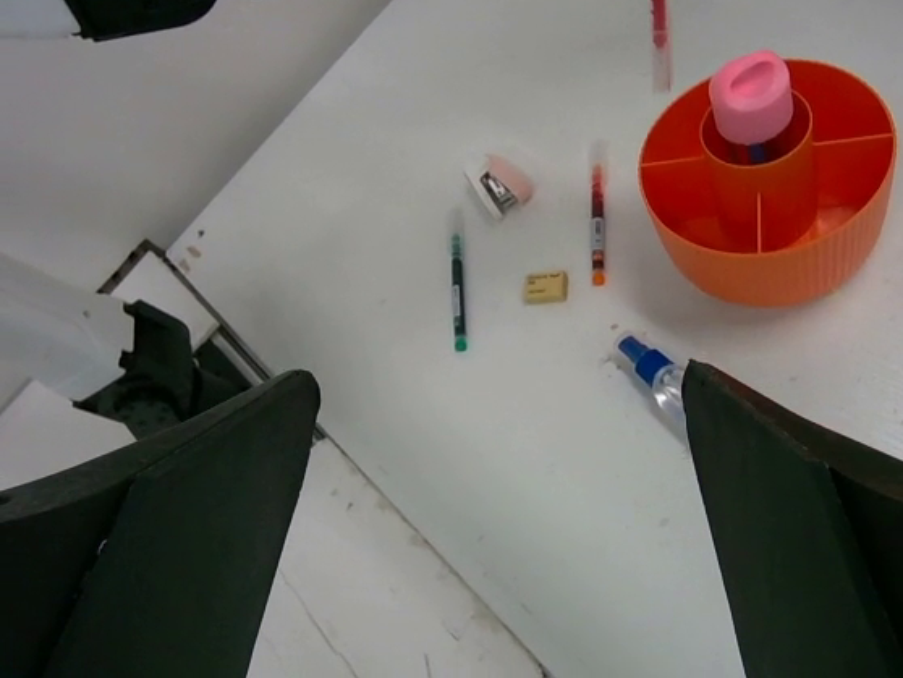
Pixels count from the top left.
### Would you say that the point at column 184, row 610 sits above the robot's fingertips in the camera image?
No

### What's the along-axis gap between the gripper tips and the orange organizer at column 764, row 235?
0.205m

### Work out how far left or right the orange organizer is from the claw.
Right by 0.159m

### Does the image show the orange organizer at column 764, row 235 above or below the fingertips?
Above

